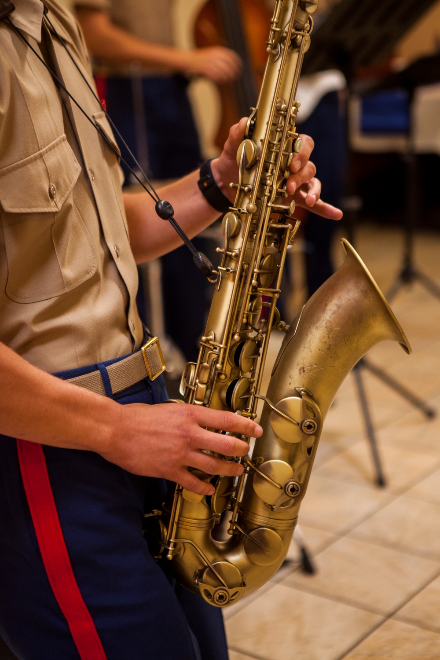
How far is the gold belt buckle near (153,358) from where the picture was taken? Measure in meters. Approximately 1.22 m
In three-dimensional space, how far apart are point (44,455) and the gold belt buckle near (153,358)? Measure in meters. Approximately 0.17 m
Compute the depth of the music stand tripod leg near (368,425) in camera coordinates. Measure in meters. Approximately 2.29 m
